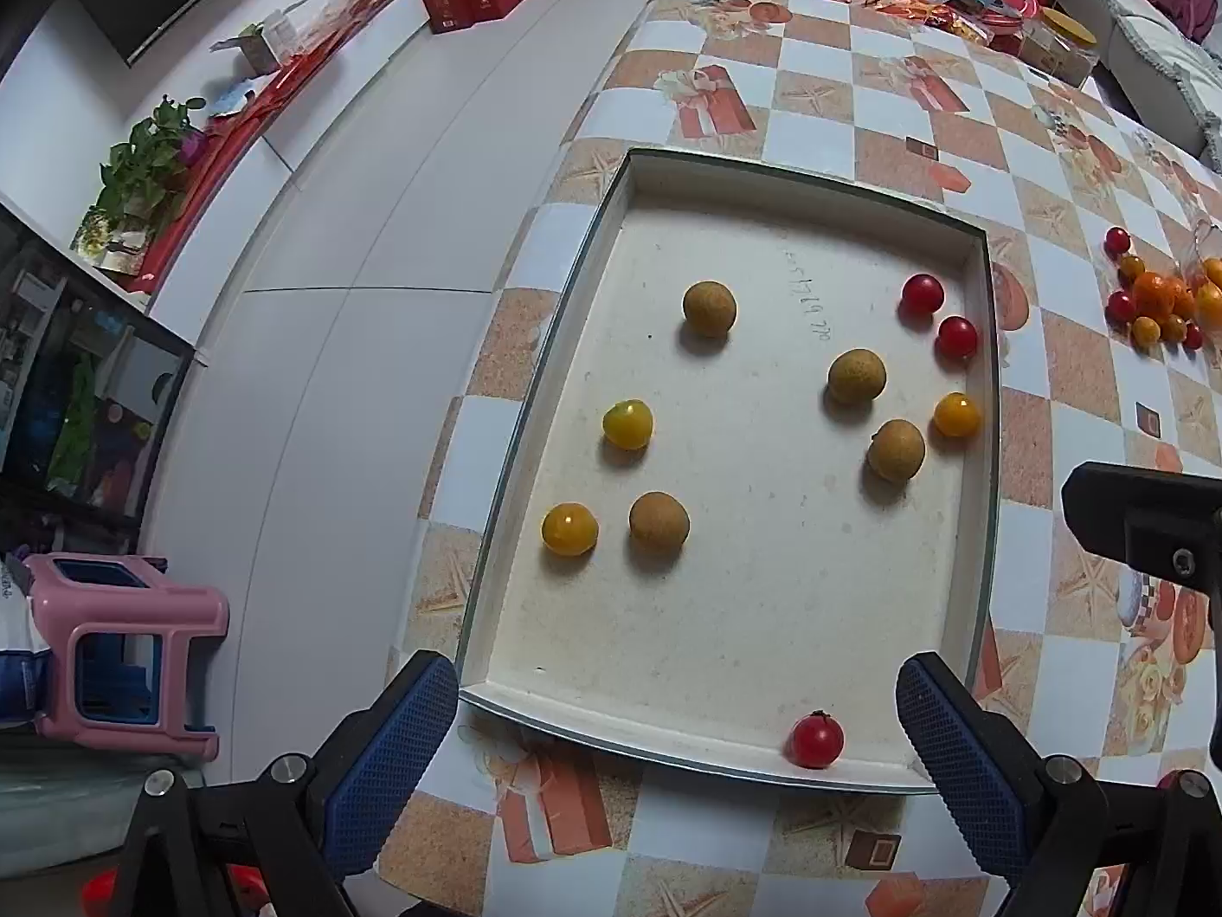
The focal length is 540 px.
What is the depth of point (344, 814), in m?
0.06
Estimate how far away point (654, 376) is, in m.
0.25
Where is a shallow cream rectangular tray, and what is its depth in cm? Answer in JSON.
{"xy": [807, 580], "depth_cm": 23.1}
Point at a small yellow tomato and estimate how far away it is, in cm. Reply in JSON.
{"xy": [567, 529], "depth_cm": 22.3}
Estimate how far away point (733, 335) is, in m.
0.26
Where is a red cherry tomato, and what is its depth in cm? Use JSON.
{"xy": [817, 740], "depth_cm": 19.9}
